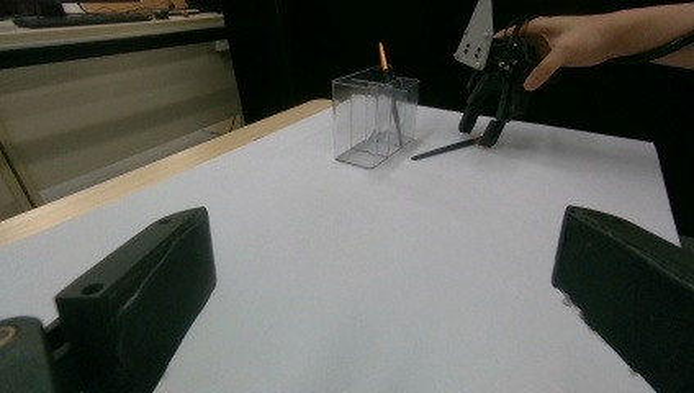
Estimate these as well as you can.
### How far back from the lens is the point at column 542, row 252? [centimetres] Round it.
30

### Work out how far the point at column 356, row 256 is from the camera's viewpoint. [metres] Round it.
0.30

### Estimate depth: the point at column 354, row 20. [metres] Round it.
1.18

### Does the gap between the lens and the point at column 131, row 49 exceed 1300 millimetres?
No.

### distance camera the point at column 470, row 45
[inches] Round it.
18

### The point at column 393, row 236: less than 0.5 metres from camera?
Yes.

